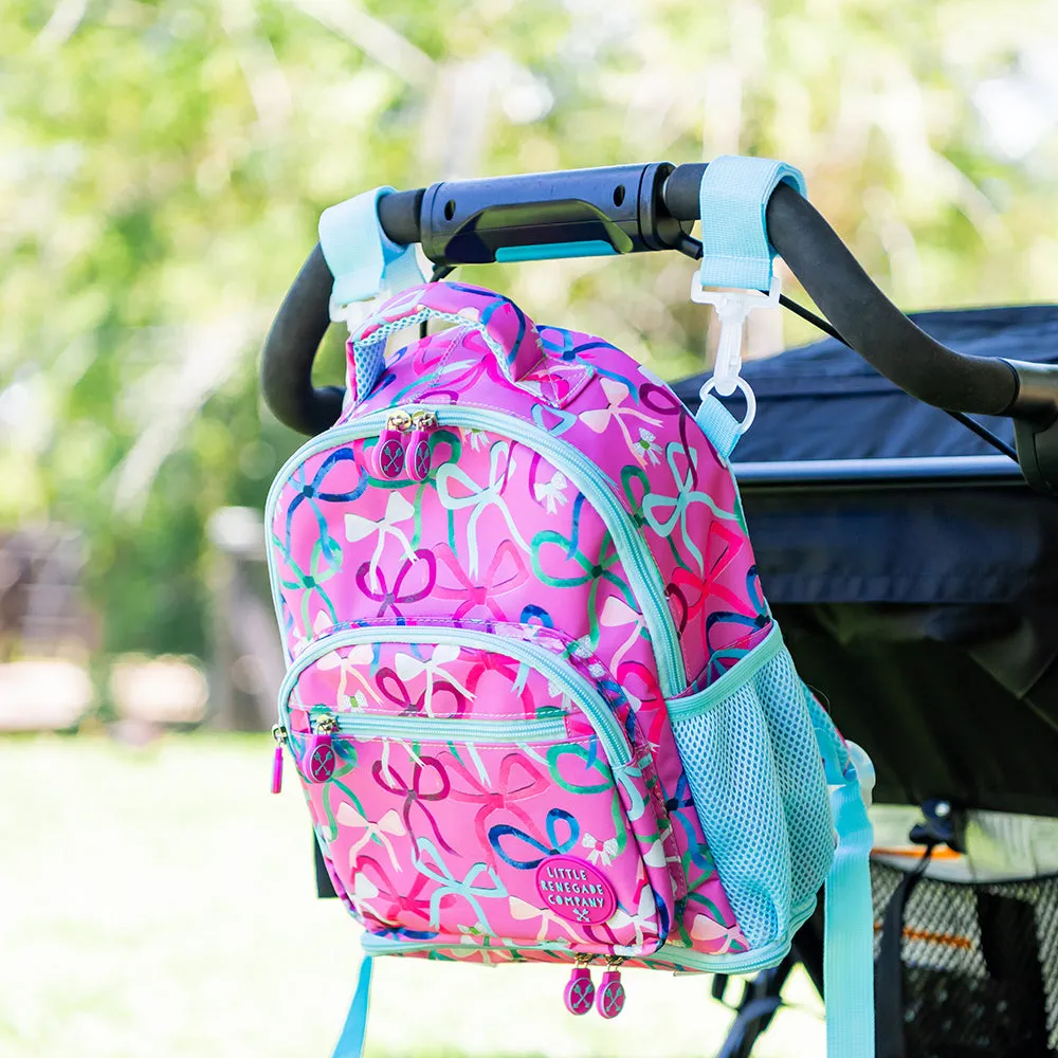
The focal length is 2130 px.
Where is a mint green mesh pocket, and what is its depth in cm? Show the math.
Position in the image: (758, 788)
Endpoints: (742, 661), (780, 937)
Span in the image = √((780 − 742)² + (937 − 661)²) = 279 px
Real span ≈ 12.7 cm
Distance from the camera = focal length × real span ÷ span in the image = 2130 × 12.7 ÷ 279 = 97.0 cm
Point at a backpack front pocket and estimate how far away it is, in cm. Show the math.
Position in the image: (477, 791)
Endpoints: (293, 671), (671, 918)
Span in the image = √((671 − 293)² + (918 − 671)²) = 452 px
Real span ≈ 20.8 cm
Distance from the camera = focal length × real span ÷ span in the image = 2130 × 20.8 ÷ 452 = 98.0 cm
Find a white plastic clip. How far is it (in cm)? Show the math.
Position in the image: (732, 327)
Endpoints: (722, 396), (737, 290)
Span in the image = √((737 − 722)² + (396 − 290)²) = 107 px
Real span ≈ 4.9 cm
Distance from the camera = focal length × real span ÷ span in the image = 2130 × 4.9 ÷ 107 = 97.5 cm
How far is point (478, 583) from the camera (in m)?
0.976
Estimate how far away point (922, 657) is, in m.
1.244
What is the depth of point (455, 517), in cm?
98.0
